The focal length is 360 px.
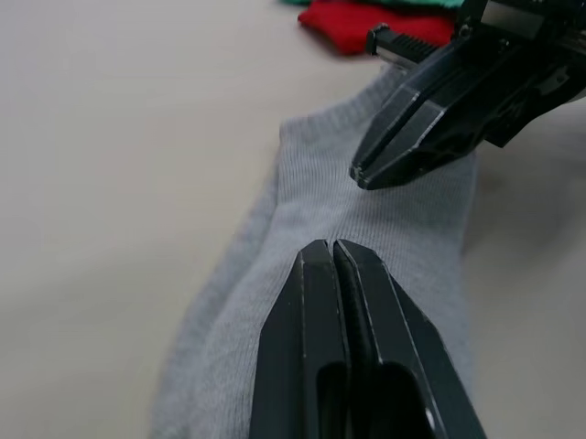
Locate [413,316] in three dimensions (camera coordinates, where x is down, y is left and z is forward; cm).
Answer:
(1.8, -2.2, 6.5)

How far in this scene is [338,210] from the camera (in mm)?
131

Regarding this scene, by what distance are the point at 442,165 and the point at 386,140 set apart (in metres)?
0.026

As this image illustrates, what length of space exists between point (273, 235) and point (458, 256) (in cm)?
6.6

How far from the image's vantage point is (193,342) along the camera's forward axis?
0.104 meters

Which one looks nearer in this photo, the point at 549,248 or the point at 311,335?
the point at 311,335

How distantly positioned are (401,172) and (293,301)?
70 mm

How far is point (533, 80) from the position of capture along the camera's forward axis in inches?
4.93

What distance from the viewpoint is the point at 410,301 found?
0.069 meters

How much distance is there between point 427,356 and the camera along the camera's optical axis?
5.9cm

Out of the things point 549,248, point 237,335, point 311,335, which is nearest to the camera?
point 311,335

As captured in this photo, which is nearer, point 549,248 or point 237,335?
point 237,335

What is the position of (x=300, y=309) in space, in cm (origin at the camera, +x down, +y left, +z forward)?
(1.7, -0.2, 6.5)

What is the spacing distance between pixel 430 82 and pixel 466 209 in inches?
1.99

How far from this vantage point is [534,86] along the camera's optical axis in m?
0.132

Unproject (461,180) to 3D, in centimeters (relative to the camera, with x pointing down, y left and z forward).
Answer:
(-1.4, -6.6, 13.9)

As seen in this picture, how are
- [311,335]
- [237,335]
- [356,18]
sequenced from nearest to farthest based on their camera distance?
[311,335] < [237,335] < [356,18]

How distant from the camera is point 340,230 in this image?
4.72 inches

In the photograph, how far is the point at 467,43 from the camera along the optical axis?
13.0cm

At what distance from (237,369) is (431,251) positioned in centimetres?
7.4

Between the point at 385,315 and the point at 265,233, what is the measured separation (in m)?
0.077

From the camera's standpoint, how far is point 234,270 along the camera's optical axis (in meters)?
0.127

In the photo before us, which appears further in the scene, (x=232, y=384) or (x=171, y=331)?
(x=171, y=331)
